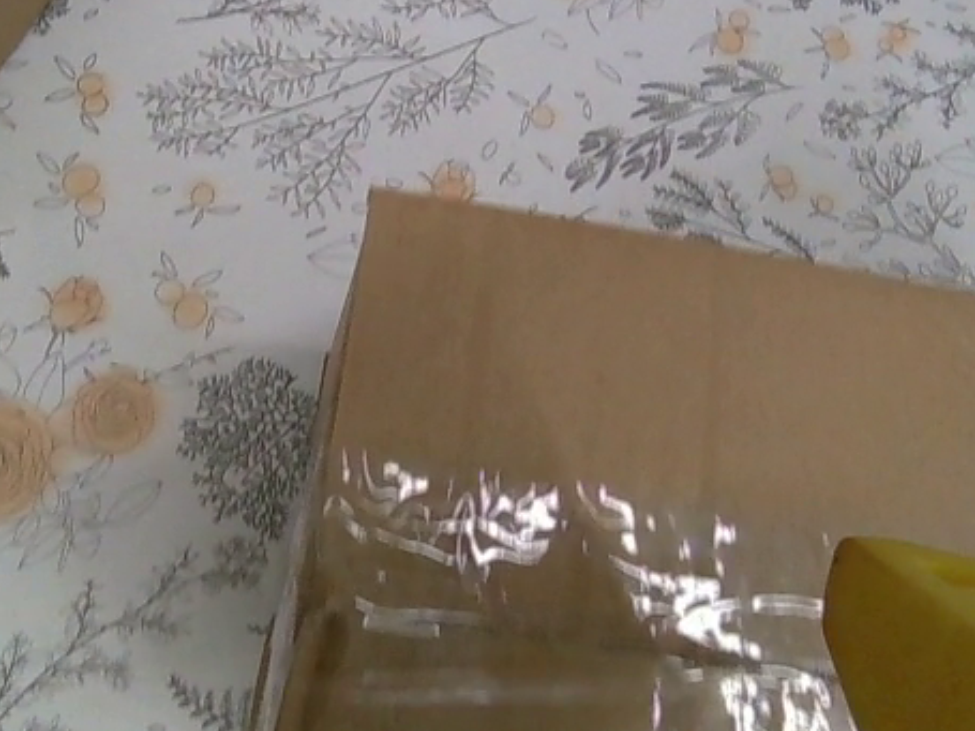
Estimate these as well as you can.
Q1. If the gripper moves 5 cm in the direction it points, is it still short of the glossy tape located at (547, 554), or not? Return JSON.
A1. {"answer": false}

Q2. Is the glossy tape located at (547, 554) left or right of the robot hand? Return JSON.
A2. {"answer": "right"}

